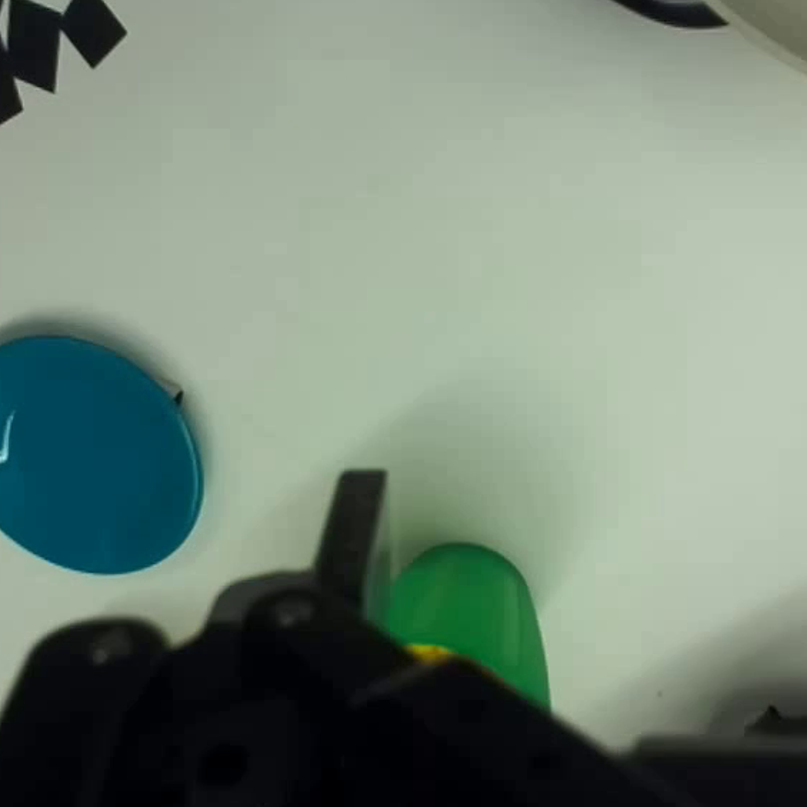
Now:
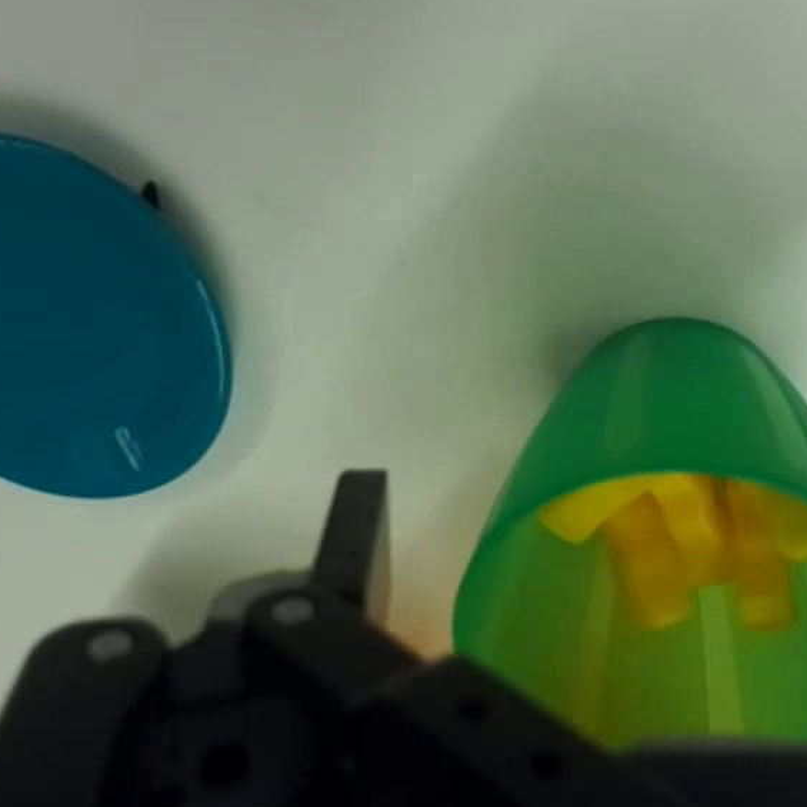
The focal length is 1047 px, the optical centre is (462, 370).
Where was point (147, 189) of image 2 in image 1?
[178, 395]
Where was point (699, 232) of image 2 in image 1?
[492, 494]
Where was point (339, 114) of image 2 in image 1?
[301, 380]
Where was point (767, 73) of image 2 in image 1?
[544, 421]
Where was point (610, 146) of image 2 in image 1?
[452, 436]
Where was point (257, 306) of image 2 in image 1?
[220, 472]
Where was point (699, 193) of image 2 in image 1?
[496, 473]
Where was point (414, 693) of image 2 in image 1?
on the gripper
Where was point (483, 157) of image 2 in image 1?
[379, 424]
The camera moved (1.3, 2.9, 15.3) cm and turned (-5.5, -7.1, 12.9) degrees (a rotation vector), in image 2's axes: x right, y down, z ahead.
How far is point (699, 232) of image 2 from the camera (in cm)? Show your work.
Match in image 1: (492, 494)
Lens distortion: small
Without the rotation = (492, 494) rotated by (5.5, 7.1, -12.9) degrees = (637, 370)
Disparity in y = 370 − 232 = 138 px
Pixels from centre = 370 − 370 = 0 px
Depth = (focal length × move down − pixels from centre × move ahead) ÷ disparity = (1047 × 2.9 − 0 × 15.3) ÷ 138 = (3036.3 − 0) ÷ 138 = 3036.3 ÷ 138 = 22.0 cm
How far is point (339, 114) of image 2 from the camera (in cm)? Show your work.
Match in image 1: (301, 380)
Lens distortion: small
Without the rotation = (301, 380) rotated by (5.5, 7.1, -12.9) degrees = (426, 301)
Disparity in y = 301 − 114 = 187 px
Pixels from centre = 301 − 370 = -69 px
Depth = (focal length × move down − pixels from centre × move ahead) ÷ disparity = (1047 × 2.9 − (-69) × 15.3) ÷ 187 = (3036.3 − (-1055.7)) ÷ 187 = 4092 ÷ 187 = 21.9 cm
